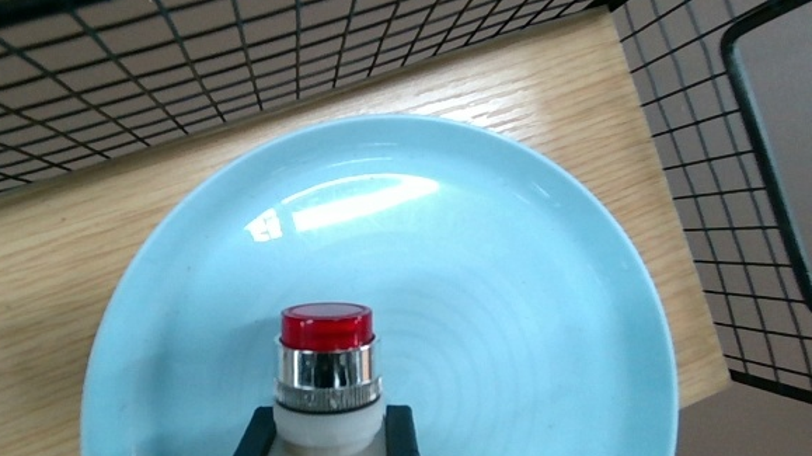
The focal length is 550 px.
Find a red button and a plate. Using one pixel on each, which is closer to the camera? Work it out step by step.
Red button: pixel (317, 326), depth ≈ 12.6 cm
Plate: pixel (508, 291), depth ≈ 19.3 cm
Compare the depths: 12.6 < 19.3
Closer: red button
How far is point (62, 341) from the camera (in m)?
0.173
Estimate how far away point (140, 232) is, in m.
0.177
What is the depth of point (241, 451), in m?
0.133
